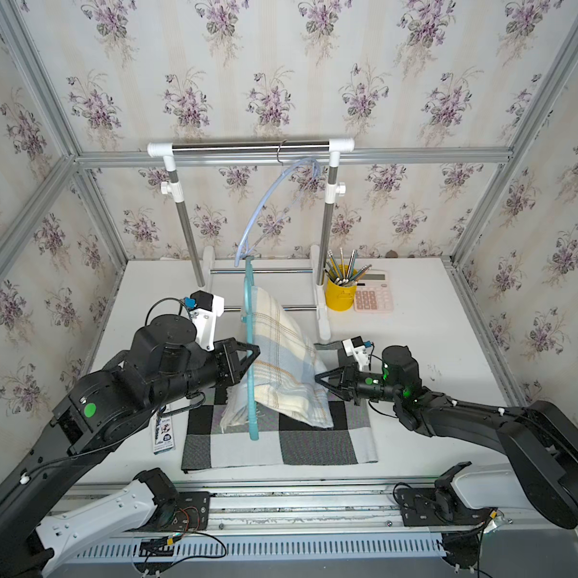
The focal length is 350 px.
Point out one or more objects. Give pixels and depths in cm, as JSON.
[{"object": "yellow pencil cup", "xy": [337, 297], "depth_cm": 103.7}, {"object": "pencils in cup", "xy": [341, 273], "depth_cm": 106.5}]
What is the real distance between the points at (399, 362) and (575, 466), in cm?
29.8
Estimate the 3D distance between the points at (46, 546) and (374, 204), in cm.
108.7
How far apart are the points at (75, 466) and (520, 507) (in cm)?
59.9
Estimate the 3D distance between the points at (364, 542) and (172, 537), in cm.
38.7
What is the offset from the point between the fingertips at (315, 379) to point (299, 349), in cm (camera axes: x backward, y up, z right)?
4.1, 7.5, -3.9
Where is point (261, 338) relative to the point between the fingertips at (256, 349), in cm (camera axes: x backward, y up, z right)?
-9.4, 0.7, 0.4
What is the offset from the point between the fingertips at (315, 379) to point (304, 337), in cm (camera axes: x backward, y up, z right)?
0.0, 9.7, -2.7
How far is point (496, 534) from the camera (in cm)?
72.5
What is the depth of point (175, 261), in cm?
125.2
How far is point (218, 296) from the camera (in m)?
0.555
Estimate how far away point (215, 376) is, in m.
0.506
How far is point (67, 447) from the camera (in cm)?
37.9
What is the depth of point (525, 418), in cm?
49.0
